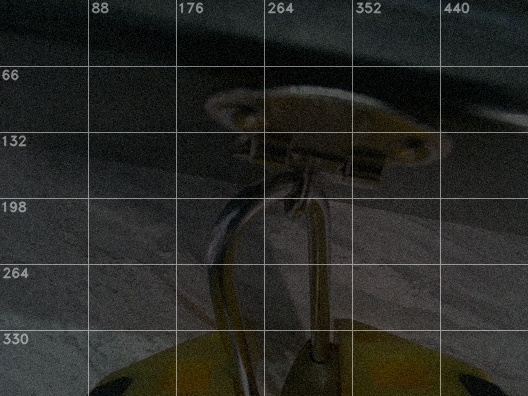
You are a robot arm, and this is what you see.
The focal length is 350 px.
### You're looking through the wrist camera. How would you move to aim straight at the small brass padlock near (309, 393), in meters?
right 0.005 metres, down 0.003 metres

